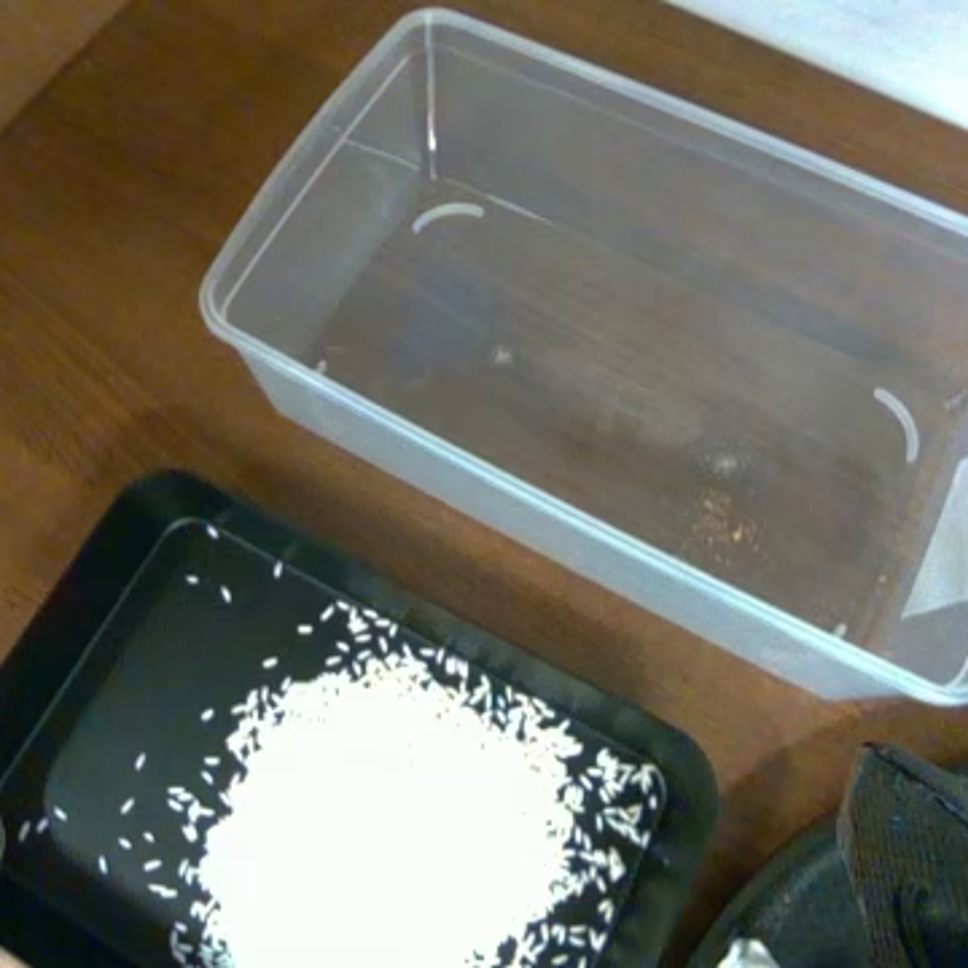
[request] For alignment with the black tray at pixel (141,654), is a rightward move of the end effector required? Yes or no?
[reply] no
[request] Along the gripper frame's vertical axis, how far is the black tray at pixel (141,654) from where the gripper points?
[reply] 16.5 cm down
